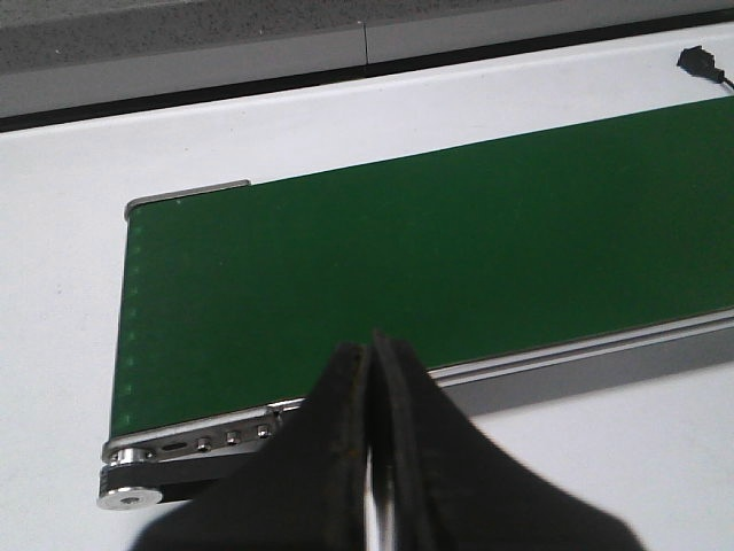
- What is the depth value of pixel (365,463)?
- 0.074 metres
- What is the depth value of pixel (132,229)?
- 0.345 metres
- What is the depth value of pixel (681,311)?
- 0.289 metres
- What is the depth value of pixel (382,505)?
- 0.084 metres
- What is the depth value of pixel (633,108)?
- 0.487 metres
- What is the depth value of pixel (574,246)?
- 0.317 metres
